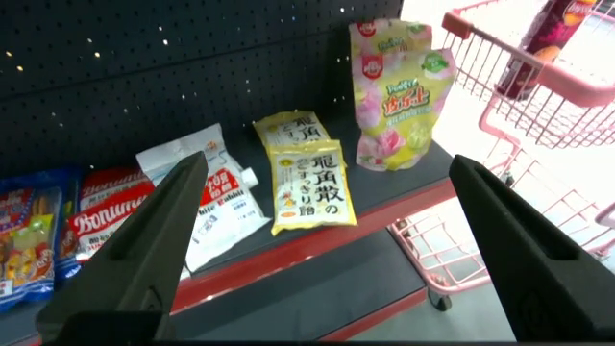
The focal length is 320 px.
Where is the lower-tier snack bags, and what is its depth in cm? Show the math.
Position in the image: (309, 187)
Edges: (274, 190), (346, 181)
Span in the image = sqrt((346 - 274)^2 + (190 - 181)^2) = 73 px
Real span: about 12.2 cm
Depth = focal length * real span / span in the image = 320 * 12.2 / 73 = 53.5 cm
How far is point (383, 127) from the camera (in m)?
0.52
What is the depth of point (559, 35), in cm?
50.3
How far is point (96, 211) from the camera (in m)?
0.46
